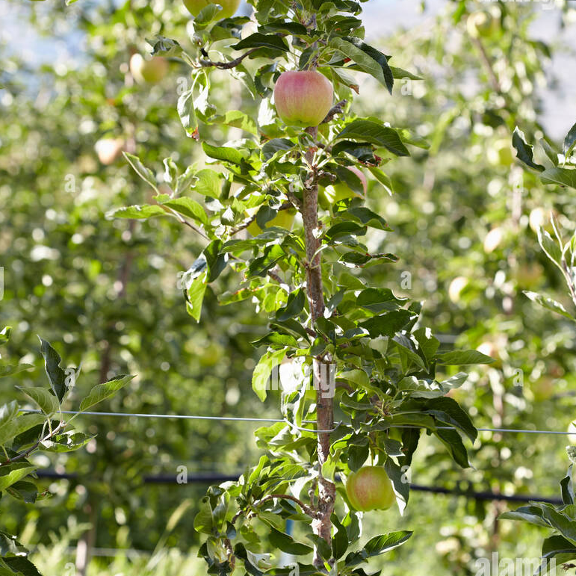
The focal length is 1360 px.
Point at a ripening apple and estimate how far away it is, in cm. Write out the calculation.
Pixel: (303, 98)
Edges: (274, 91), (332, 103)
Size in the image = √((332 − 274)² + (103 − 91)²) = 59 px
True size ≈ 7.4 cm
Distance from the camera = focal length × true size / size in the image = 1360 × 7.4 / 59 = 170.6 cm
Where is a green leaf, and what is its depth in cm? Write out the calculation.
Pixel: (375, 135)
Edges: (346, 125), (407, 149)
Size in the image = √((407 − 346)² + (149 − 125)²) = 66 px
True size ≈ 8.4 cm
Distance from the camera = focal length × true size / size in the image = 1360 × 8.4 / 66 = 173.1 cm
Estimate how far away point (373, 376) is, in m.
1.756
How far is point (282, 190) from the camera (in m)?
1.801
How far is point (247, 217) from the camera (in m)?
1.852
